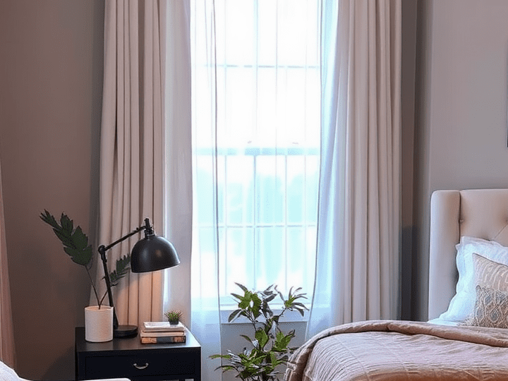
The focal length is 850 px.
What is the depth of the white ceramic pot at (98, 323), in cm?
384.4
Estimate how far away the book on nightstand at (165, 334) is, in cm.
384.4
